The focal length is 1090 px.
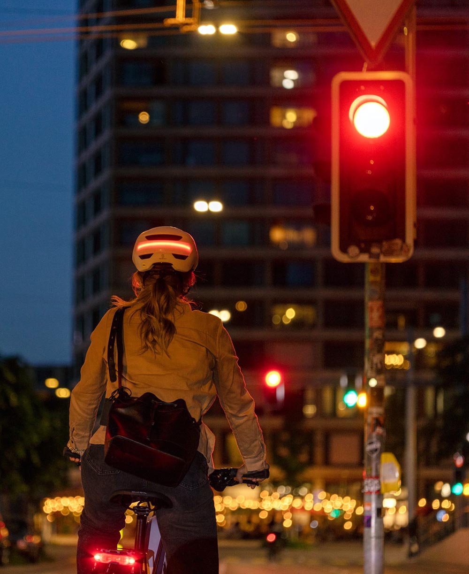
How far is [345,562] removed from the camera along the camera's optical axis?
135 feet

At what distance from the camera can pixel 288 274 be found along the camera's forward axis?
7975cm

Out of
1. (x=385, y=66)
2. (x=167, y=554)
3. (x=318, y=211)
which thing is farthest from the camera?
(x=318, y=211)

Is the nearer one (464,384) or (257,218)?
(464,384)

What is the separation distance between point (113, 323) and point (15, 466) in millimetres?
29858

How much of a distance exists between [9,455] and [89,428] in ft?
97.0

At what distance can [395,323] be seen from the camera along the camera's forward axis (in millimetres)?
78812

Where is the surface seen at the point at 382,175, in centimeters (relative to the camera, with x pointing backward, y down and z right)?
(-538, -55, 73)

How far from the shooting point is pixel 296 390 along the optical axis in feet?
78.3

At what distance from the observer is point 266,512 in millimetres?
74625

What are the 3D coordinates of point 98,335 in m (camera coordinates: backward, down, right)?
(-4.15, 0.19, -0.52)

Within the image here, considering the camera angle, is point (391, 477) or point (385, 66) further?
point (391, 477)

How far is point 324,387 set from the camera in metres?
78.2

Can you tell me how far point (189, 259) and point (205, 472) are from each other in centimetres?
85

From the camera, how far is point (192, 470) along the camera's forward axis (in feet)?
12.9

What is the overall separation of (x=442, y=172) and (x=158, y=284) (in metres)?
77.6

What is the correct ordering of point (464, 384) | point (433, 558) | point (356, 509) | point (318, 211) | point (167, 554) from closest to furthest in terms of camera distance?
point (167, 554) → point (318, 211) → point (433, 558) → point (464, 384) → point (356, 509)

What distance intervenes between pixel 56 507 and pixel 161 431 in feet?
252

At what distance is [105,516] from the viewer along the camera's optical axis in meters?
4.02

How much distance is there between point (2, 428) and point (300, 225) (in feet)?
163

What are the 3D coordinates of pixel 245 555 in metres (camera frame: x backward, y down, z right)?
(-47.78, 11.77, 0.48)

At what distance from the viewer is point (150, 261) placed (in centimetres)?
428

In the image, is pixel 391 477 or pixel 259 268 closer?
pixel 391 477
